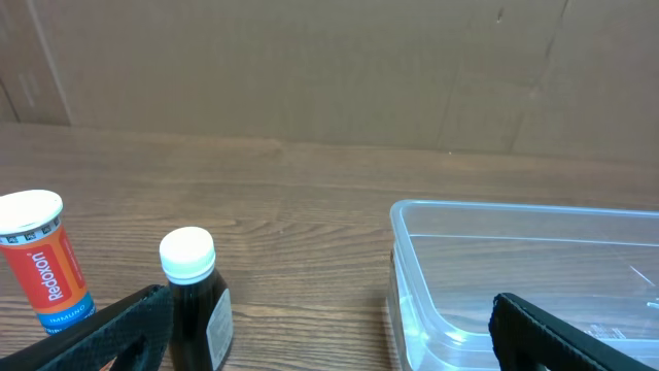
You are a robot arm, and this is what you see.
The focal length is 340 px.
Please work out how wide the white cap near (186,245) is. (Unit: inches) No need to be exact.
1 in.
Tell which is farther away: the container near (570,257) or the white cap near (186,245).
The container.
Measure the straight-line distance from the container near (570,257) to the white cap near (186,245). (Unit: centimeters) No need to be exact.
33 cm.
